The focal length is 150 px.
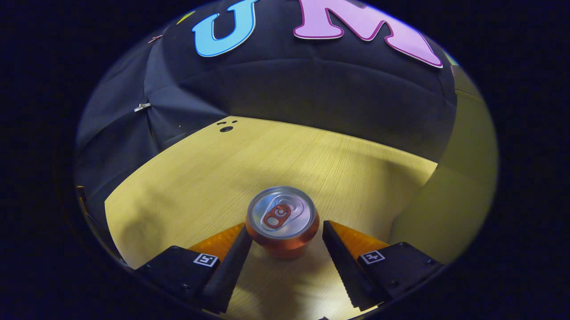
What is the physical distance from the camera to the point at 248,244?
0.382ft

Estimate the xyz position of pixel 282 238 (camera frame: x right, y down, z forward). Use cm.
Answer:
(-0.2, 5.9, 8.7)

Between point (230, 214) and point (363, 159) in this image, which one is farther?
point (363, 159)

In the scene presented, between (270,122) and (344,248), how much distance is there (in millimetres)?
537

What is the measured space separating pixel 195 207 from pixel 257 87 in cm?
43.2

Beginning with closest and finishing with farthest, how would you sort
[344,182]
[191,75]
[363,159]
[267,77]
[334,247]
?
[334,247], [344,182], [363,159], [267,77], [191,75]

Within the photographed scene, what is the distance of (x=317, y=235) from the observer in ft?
0.598

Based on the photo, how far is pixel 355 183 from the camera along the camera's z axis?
261mm

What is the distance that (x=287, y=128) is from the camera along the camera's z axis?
48.2 cm

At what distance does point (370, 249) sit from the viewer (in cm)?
7.4

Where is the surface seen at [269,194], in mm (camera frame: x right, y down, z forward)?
(-13, 28, 119)

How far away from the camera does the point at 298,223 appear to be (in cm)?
9.5

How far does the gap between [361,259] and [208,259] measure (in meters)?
0.097

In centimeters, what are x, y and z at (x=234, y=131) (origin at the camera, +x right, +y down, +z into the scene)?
(-18.8, -13.8, 49.8)

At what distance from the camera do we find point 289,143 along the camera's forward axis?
39.6 cm

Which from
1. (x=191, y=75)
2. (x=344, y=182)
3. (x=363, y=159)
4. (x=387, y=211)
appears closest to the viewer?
(x=387, y=211)

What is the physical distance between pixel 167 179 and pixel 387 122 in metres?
0.621

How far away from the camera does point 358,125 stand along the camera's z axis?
0.362 m

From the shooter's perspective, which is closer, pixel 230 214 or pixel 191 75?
pixel 230 214

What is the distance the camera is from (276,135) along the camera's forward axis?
0.442 metres

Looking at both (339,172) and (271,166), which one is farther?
(271,166)

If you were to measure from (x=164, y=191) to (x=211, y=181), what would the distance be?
0.148 metres

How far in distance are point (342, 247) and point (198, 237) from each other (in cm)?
21.8
